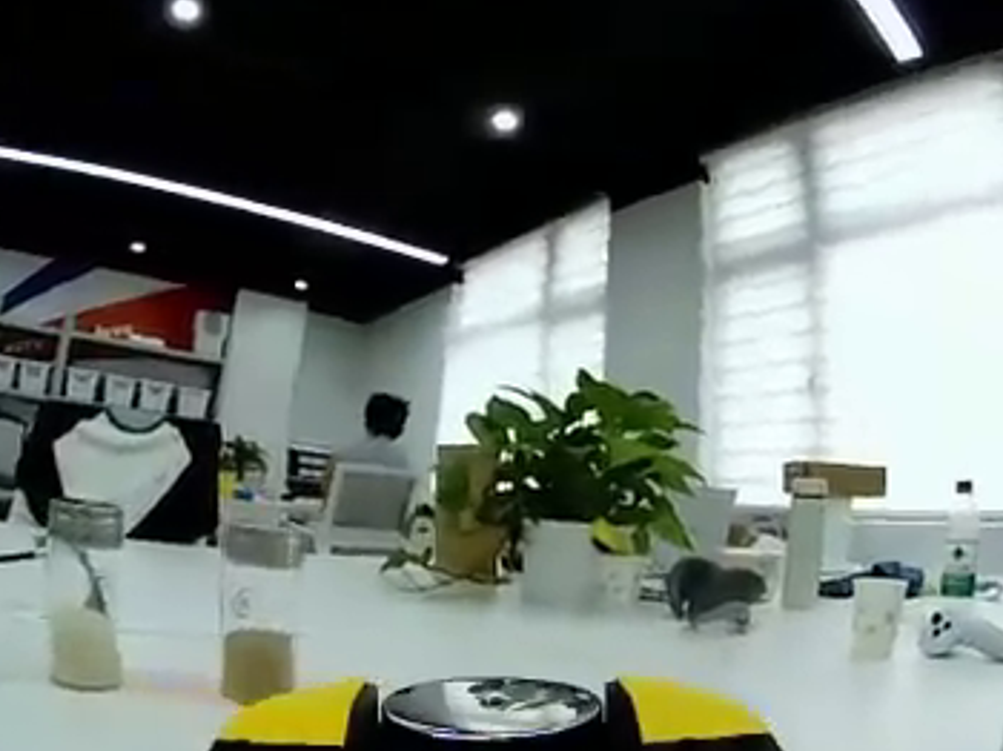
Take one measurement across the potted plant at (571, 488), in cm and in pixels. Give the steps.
True size ≈ 28.1 cm
Edges: (500, 512), (679, 453)
Apparent size = √((679 - 500)² + (512 - 453)²) = 188 px
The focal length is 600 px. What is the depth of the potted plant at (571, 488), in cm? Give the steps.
Distance = focal length × true size / apparent size = 600 × 28.1 / 188 = 89.7 cm
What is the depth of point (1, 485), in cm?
305.3
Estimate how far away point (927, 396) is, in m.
1.775
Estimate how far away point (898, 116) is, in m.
1.891
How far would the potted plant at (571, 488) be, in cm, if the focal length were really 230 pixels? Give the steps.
Distance = focal length × true size / apparent size = 230 × 28.1 / 188 = 34.4 cm
